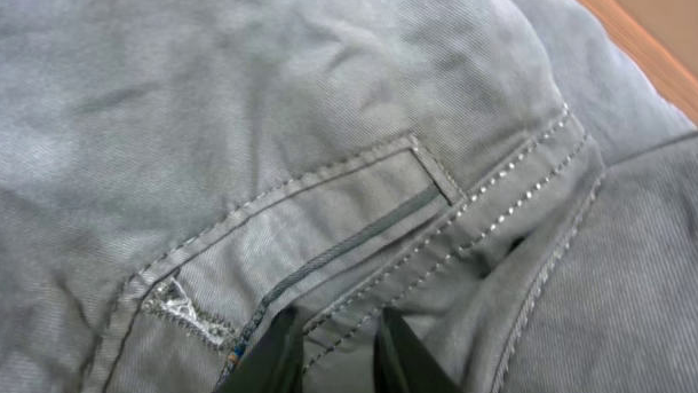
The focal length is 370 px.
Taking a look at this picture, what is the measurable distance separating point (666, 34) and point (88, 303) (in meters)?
0.396

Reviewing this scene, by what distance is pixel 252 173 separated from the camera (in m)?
0.122

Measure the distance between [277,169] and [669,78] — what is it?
32.9 centimetres

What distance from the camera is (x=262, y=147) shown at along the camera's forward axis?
4.88 inches

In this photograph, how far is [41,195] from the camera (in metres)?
0.107

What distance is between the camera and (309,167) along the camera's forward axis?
12.4 cm

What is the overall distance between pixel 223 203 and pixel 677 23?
1.145 ft

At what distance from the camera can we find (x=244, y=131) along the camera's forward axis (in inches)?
4.90

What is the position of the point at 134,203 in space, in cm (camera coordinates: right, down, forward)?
(-6.7, 0.2, 11.4)

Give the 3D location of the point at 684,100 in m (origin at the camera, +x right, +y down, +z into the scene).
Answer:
(0.259, -0.074, 0.286)

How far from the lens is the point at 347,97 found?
127 millimetres

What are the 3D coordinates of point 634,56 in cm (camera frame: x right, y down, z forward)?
(21.6, -10.6, 28.0)

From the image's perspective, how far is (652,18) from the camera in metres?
0.281

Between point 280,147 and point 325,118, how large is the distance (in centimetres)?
1.8

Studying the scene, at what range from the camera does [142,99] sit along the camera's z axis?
0.396 ft

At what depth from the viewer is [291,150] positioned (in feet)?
0.409
